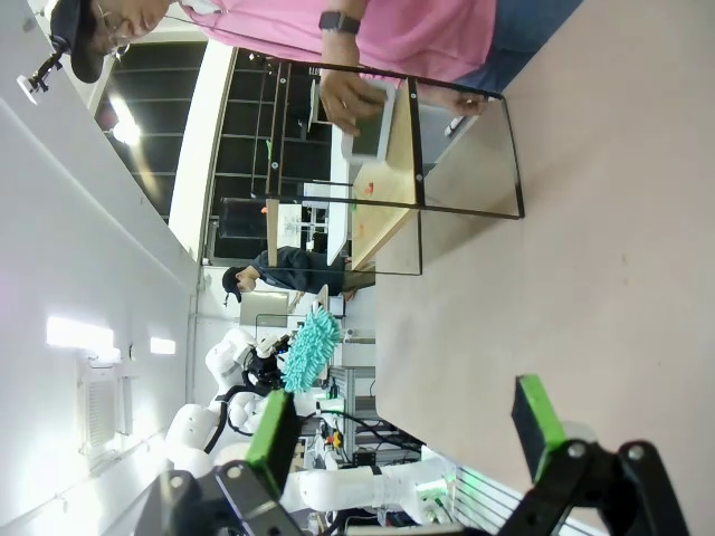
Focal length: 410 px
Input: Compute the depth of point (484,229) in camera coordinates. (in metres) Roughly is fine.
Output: 0.6 m
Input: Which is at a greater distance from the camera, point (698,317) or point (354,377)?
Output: point (354,377)
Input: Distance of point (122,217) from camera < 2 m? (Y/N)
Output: N
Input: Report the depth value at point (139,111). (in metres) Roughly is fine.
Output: 5.4 m
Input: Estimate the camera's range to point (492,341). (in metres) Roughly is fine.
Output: 0.6 m
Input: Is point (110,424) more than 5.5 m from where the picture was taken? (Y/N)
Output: N
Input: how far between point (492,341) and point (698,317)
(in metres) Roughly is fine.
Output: 0.4 m
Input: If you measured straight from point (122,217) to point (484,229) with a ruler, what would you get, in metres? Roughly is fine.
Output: 3.4 m
